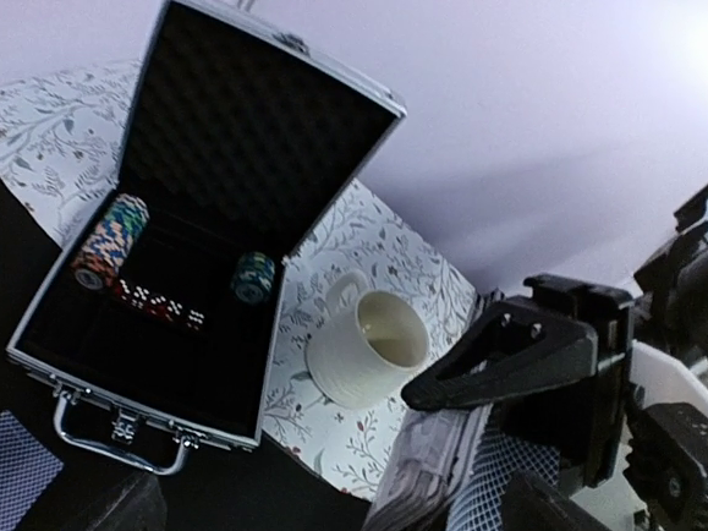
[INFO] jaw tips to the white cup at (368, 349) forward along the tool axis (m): 0.23
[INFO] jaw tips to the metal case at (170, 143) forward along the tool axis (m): 0.31
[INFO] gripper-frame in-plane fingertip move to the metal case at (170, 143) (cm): left: 15 / up: 6
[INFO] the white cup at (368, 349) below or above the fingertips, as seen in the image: above
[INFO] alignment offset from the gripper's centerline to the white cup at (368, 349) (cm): right: 3 / down: 11
